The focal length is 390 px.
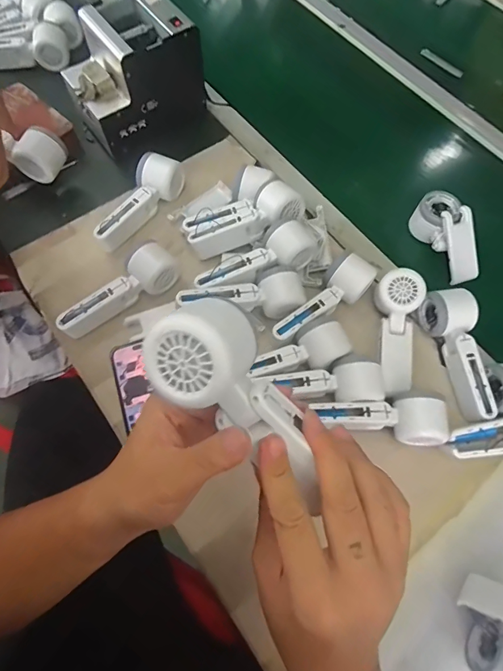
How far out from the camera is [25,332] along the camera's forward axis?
0.691 meters

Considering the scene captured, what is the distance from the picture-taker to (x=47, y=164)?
55.4cm

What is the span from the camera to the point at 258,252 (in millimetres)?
509

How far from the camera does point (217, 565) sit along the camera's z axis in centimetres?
42.5

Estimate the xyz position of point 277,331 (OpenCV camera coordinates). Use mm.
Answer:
(33, -5, 491)

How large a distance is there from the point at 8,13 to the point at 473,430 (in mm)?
1010

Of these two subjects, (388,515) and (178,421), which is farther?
(178,421)

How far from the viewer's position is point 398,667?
38.7 centimetres

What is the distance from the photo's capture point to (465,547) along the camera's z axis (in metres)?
0.425

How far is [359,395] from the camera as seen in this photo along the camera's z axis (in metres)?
0.454

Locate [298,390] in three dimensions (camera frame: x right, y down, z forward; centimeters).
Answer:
(5.6, 6.5, 45.8)

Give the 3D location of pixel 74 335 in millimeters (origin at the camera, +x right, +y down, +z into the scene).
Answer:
(-230, 0, 505)

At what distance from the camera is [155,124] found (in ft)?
2.040

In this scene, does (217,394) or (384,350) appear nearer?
(217,394)

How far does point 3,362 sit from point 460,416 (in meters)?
0.721

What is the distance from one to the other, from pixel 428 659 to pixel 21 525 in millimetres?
404

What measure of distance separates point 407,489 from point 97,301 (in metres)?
0.441

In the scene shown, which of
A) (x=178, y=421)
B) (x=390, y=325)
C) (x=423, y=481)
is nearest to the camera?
(x=178, y=421)

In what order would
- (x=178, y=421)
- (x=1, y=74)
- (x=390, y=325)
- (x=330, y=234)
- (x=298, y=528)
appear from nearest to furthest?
(x=298, y=528)
(x=178, y=421)
(x=390, y=325)
(x=330, y=234)
(x=1, y=74)

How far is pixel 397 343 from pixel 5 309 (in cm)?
65.9

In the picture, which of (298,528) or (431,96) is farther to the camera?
(431,96)

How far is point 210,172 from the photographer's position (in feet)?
2.056

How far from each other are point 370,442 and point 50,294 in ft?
1.543
